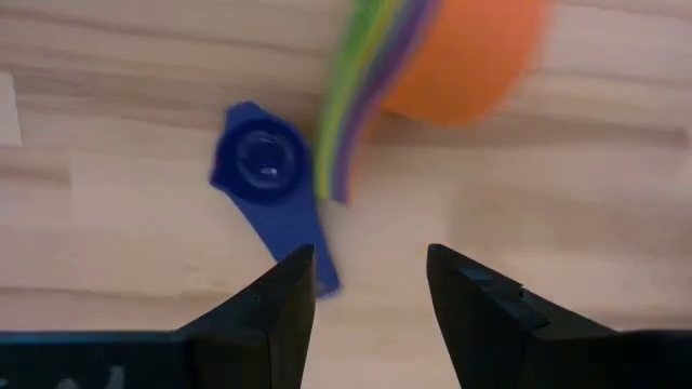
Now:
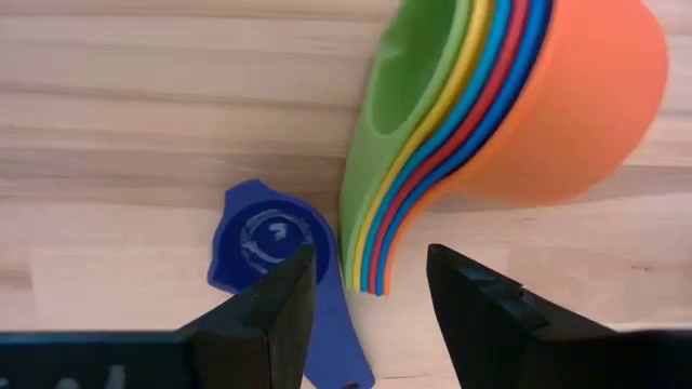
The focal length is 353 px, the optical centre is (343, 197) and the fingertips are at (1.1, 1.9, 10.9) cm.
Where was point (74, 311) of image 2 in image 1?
[101, 207]
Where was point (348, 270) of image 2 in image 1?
[318, 180]
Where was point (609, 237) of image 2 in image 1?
[539, 175]
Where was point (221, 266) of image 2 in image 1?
[220, 172]
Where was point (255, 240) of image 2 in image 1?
[247, 146]
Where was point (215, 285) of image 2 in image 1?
[215, 186]
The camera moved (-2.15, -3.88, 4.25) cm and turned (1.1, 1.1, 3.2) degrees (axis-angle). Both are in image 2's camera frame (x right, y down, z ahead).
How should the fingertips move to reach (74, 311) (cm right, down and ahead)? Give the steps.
In image 1: (101, 207)
Lens distortion: small
With the camera's turn undone = (101, 207) rotated by (-1.1, -1.1, -3.2) degrees = (92, 228)
Disparity in y = 228 − 311 = -83 px
Pixels from centre = 228 − 197 = 31 px
Depth = (focal length × move down − pixels from centre × move ahead) ÷ disparity = (353 × (-3.88) − 31 × 4.25) ÷ (-83) = (-1369.64 − 131.75) ÷ (-83) = -1501.39 ÷ (-83) = 18.1 cm
Right of the camera ≈ -14.0 cm
Down from the camera ≈ 5.9 cm
From the fingertips = (right, down, depth) − fingertips = (-14.0, 5.9, 18.1) − (1.1, 1.9, 10.9) = (-15.1, 4.0, 7.2) cm
Between the fingers? no
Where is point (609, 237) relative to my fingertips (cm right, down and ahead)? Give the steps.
In image 1: (539, 175)
Lens distortion: small
With the camera's turn undone = (539, 175) rotated by (-1.1, -1.1, -3.2) degrees = (529, 171)
Disparity in x = 529 − 609 = -80 px
Pixels from centre = 529 − 343 = 186 px
Depth = (focal length × move right − pixels from centre × move ahead) ÷ disparity = (353 × (-2.15) − 186 × 4.25) ÷ (-80) = (-758.95 − 790.5) ÷ (-80) = -1549.45 ÷ (-80) = 19.4 cm
Right of the camera ≈ 14.8 cm
Down from the camera ≈ 2.2 cm
From the fingertips = (right, down, depth) − fingertips = (14.8, 2.2, 19.4) − (1.1, 1.9, 10.9) = (13.7, 0.3, 8.5) cm
Between the fingers? no
